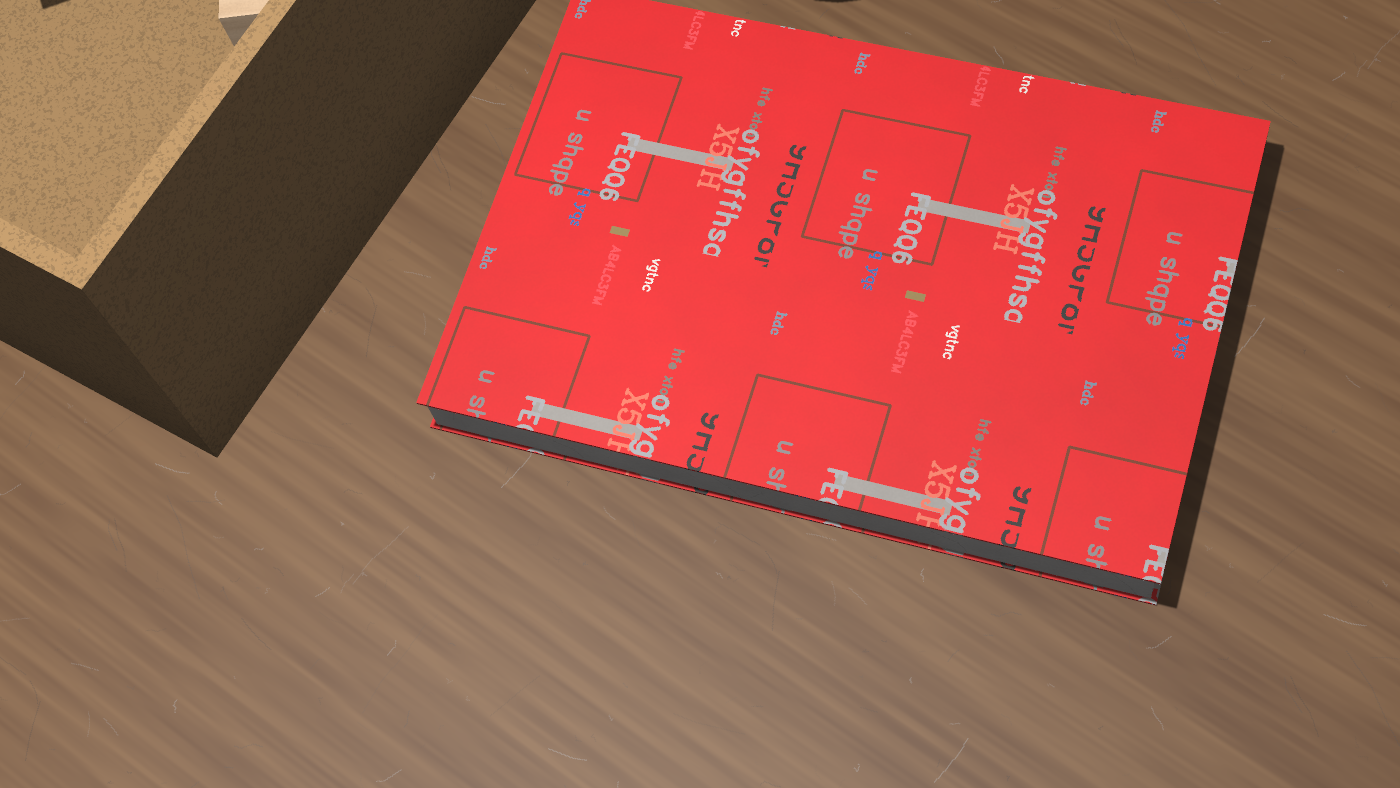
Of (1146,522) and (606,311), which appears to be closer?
(1146,522)

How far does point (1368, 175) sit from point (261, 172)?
349 mm

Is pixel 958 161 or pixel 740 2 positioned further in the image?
pixel 740 2

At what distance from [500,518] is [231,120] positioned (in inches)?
5.91

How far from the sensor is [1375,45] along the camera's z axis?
736 mm

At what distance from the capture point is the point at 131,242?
625mm

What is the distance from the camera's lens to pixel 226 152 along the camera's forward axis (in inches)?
25.53

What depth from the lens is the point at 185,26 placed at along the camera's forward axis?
79.1 centimetres

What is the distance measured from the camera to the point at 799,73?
0.734 metres

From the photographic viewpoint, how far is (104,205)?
2.506 feet

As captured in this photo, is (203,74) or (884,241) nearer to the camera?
(884,241)

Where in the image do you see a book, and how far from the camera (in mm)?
(857, 288), 698 mm

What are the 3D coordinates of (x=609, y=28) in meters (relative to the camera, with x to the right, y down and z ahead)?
(-0.030, -0.123, 0.749)

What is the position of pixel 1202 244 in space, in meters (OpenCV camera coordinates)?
(0.155, -0.046, 0.691)

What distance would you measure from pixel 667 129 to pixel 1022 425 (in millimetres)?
155

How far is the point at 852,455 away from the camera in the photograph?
2.216ft

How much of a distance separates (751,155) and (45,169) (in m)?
0.248

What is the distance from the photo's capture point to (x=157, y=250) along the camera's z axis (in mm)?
639
